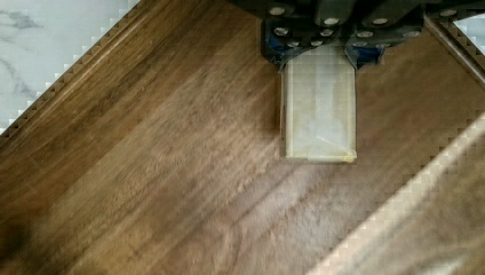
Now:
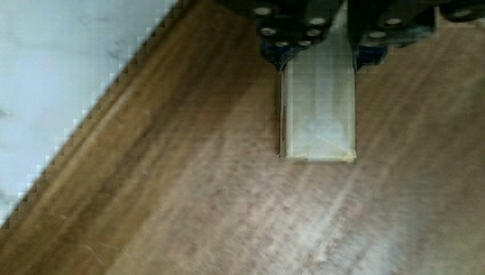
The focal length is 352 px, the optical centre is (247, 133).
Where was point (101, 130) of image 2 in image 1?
[112, 49]
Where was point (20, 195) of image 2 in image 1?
[41, 91]
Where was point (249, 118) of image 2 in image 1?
[229, 60]
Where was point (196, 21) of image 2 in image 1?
out of view
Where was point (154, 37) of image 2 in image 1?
out of view
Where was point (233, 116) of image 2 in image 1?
[217, 56]
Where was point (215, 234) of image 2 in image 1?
[189, 142]
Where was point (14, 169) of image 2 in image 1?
[38, 69]
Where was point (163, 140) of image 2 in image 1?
[159, 66]
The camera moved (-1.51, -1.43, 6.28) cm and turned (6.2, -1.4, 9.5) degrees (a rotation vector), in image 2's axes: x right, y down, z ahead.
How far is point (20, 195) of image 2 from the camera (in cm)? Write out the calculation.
Match in image 1: (41, 91)
Lens distortion: small
Corrected for the turn = (41, 91) rotated by (-6.2, 1.4, -9.5) degrees = (52, 163)
Parallax in x = 52 - 20 = 32 px
Pixels from centre = 52 - 247 = -195 px
Depth = (focal length × move right - pixels from centre × move ahead) / parallax = (352 × (-1.51) - (-195) × 6.28) / 32 = (-531.52 - (-1224.6)) / 32 = 693.08 / 32 = 21.7 cm
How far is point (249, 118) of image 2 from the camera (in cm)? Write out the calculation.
Match in image 1: (229, 60)
Lens distortion: small
Corrected for the turn = (229, 60) rotated by (-6.2, 1.4, -9.5) degrees = (229, 102)
Parallax in x = 229 - 249 = -20 px
Pixels from centre = 229 - 247 = -18 px
Depth = (focal length × move right - pixels from centre × move ahead) / parallax = (352 × (-1.51) - (-18) × 6.28) / (-20) = (-531.52 - (-113.04)) / (-20) = -418.48 / (-20) = 20.9 cm
